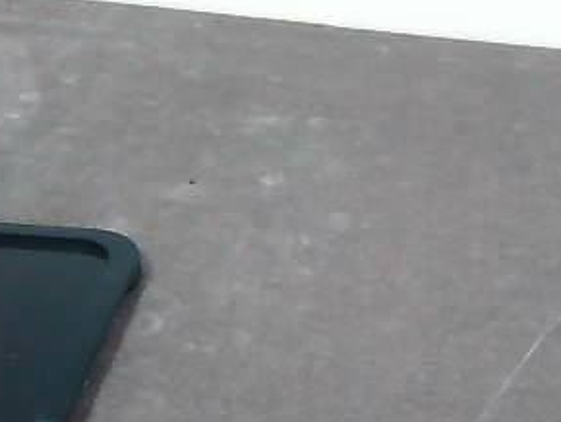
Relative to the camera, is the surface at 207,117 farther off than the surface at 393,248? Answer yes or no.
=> yes
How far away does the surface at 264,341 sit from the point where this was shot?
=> 34.2 cm
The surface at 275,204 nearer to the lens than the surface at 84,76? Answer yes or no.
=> yes
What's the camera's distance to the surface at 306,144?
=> 50.6 cm
